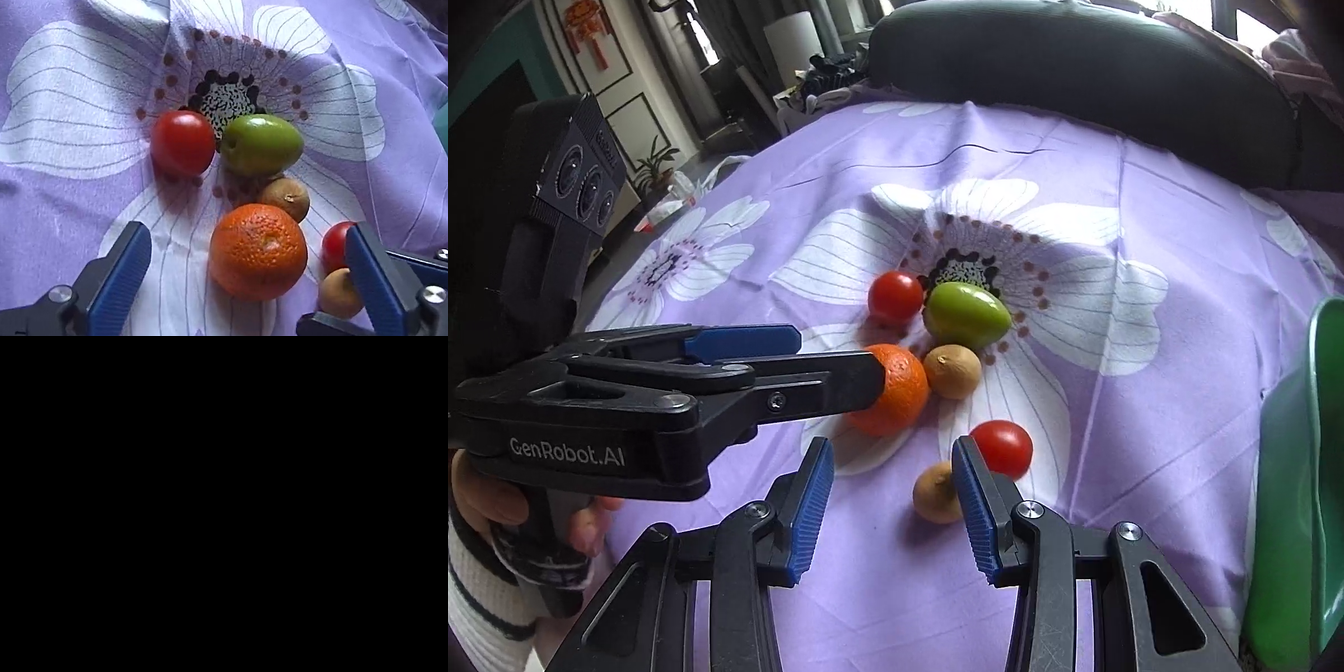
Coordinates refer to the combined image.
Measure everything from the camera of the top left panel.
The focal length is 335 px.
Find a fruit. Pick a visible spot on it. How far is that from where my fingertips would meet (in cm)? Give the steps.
Where the fingertips would meet: pixel (253, 228), depth ≈ 13.1 cm
Fruit: pixel (258, 259), depth ≈ 12.3 cm
Ahead = object depth - fingertip depth = 12.3 - 13.1 = -0.8 cm
Right of the fingertips ≈ 0.2 cm
Down from the fingertips ≈ 1.0 cm
Total distance = sqrt(ahead^2 + right^2 + down^2) = sqrt((-0.8)^2 + 0.2^2 + 1.0^2) = 1.3 cm
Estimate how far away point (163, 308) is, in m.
0.115
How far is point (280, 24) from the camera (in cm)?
22.9
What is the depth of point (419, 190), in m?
0.211
